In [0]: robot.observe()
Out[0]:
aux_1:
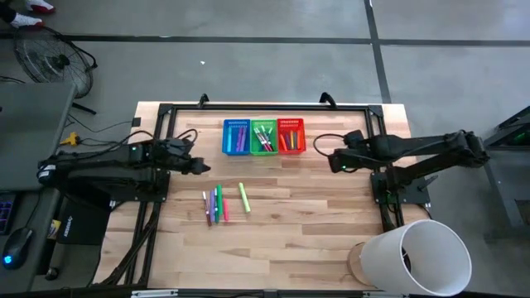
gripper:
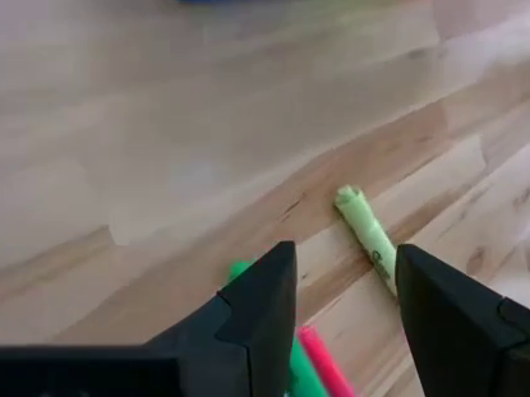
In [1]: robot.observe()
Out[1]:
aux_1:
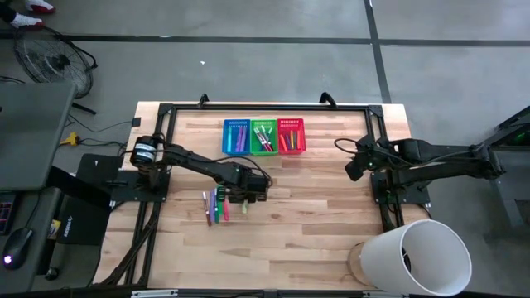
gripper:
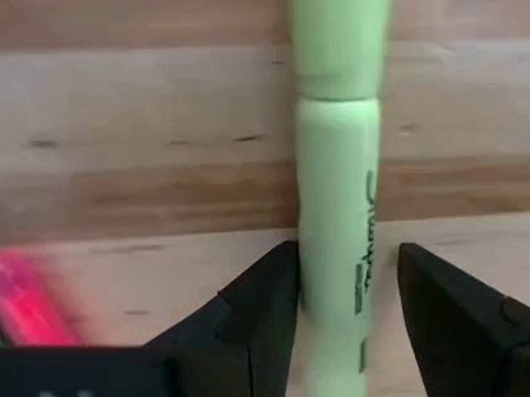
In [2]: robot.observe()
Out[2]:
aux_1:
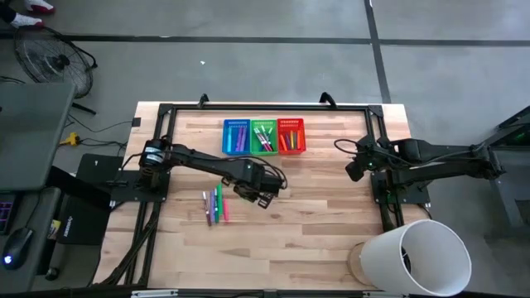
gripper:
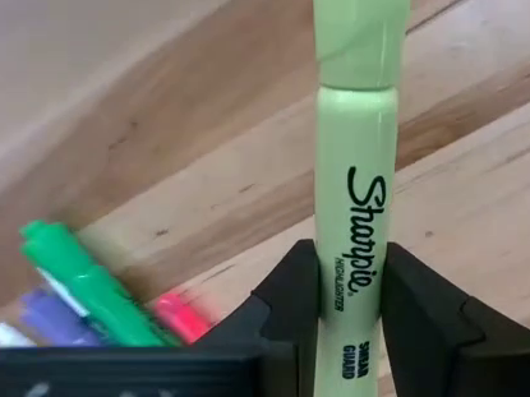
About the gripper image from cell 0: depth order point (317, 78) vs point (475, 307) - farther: Point (317, 78)
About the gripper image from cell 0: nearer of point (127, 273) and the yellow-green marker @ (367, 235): Point (127, 273)
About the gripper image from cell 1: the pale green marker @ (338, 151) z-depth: 7.9 cm
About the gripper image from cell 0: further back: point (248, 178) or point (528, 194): Point (528, 194)
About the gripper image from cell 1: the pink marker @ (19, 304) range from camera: 10.4 cm
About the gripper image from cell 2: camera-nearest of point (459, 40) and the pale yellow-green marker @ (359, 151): The pale yellow-green marker @ (359, 151)
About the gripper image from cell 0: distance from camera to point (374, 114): 28.6 cm
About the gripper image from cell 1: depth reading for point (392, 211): 9.8 cm
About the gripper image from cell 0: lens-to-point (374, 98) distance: 28.6 cm
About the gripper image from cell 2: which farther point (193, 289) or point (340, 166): Point (193, 289)
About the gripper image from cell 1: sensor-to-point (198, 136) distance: 9.0 cm
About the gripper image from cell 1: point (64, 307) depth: 11.2 cm
